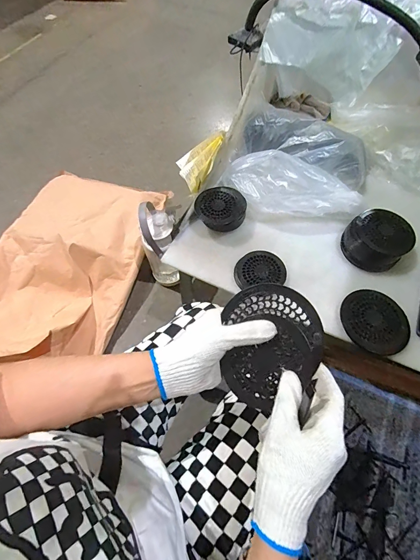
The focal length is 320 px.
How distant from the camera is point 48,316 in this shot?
3.286 feet

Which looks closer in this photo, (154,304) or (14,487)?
(14,487)

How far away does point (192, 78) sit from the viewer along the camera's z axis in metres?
1.678

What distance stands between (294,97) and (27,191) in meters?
1.030

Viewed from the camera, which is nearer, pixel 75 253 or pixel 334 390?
pixel 334 390

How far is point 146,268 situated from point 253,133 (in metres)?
0.587

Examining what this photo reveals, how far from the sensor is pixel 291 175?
26.63 inches

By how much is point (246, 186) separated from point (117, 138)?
1010 millimetres

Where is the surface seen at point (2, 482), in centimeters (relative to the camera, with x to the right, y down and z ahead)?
(-13.9, 13.5, 23.6)

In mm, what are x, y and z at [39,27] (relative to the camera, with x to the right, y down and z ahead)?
(-1034, -1536, 1836)

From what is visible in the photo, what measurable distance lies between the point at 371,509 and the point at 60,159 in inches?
57.43

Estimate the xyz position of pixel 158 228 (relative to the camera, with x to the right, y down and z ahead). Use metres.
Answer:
(-0.141, -0.144, 0.866)

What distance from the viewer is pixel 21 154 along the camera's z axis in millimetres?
1277

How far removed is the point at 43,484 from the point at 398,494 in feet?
2.126

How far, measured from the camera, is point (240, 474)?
17.90 inches

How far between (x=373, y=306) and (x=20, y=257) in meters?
1.030

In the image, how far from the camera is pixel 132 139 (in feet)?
4.693

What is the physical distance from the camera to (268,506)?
0.297 m

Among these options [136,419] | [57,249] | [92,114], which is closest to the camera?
[136,419]

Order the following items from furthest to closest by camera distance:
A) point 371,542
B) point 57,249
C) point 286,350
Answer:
point 57,249 → point 371,542 → point 286,350

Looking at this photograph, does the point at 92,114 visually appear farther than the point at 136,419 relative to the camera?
Yes

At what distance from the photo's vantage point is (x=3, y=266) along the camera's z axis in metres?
1.034

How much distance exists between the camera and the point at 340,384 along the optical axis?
0.690m
